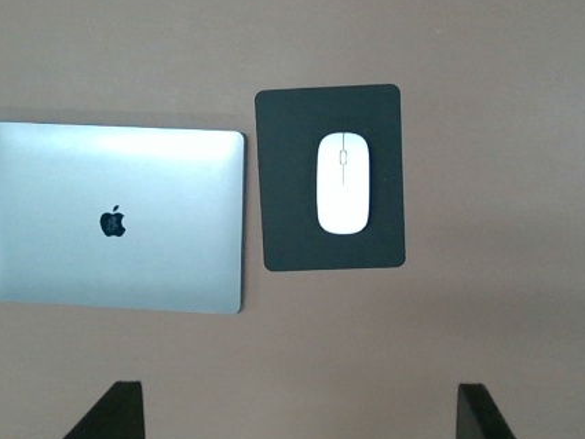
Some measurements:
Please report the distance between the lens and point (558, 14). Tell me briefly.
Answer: Along the camera's viewing axis, point (558, 14) is 55.9 cm out.
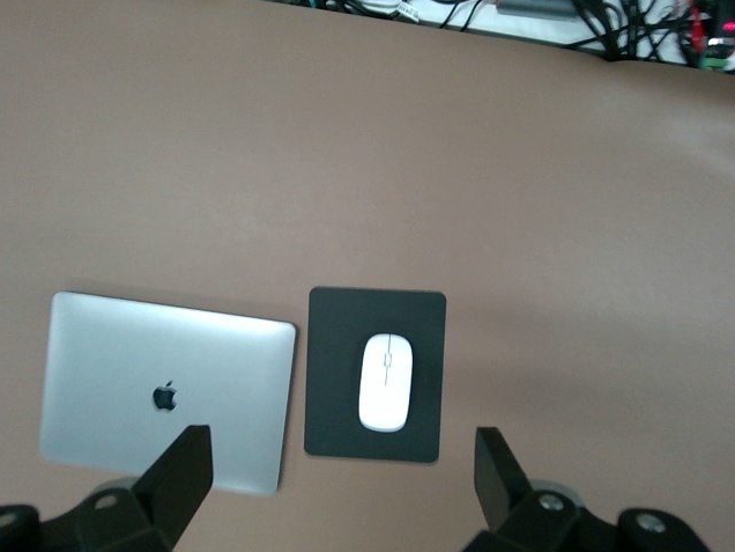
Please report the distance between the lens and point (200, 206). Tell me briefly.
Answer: Along the camera's viewing axis, point (200, 206) is 54.3 cm out.
